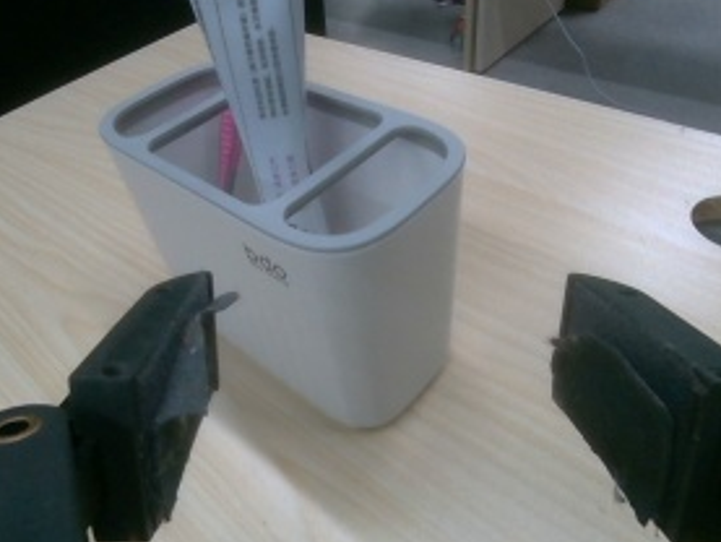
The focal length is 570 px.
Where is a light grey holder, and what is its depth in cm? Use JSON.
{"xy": [337, 319], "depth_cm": 19.1}
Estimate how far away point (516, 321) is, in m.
0.283
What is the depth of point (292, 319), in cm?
20.8
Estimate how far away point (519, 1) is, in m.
1.791
